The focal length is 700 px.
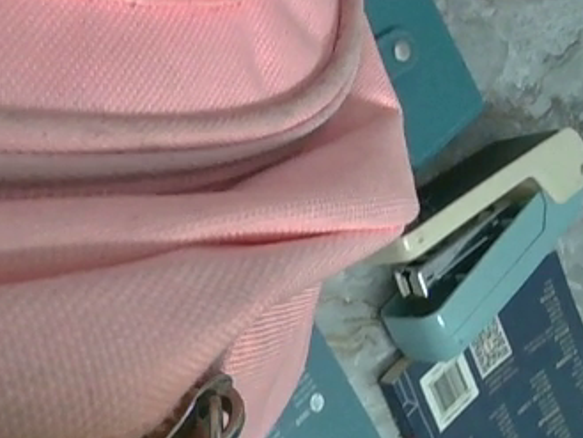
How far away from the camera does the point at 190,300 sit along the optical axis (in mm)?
86

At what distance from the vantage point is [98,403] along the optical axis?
79 millimetres

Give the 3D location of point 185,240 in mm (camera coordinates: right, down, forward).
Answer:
(-14, 3, 90)

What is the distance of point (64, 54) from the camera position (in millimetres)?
87

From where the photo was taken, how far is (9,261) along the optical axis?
0.270 ft

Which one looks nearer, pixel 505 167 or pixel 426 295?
pixel 426 295

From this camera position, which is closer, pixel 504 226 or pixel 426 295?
pixel 426 295

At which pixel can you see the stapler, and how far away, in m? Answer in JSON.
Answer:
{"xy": [484, 252], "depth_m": 0.334}

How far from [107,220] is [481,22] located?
0.37m

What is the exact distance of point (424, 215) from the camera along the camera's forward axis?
12.28 inches

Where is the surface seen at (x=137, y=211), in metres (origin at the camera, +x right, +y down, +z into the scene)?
(-0.020, -0.001, 0.089)

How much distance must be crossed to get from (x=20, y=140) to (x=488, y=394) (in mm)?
323

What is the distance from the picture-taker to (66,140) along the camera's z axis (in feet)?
0.28

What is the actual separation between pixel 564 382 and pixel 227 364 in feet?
1.13

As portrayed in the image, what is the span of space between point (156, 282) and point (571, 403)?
0.36m

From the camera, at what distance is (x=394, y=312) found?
0.33 metres

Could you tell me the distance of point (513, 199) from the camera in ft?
1.17

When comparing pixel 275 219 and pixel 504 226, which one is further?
pixel 504 226
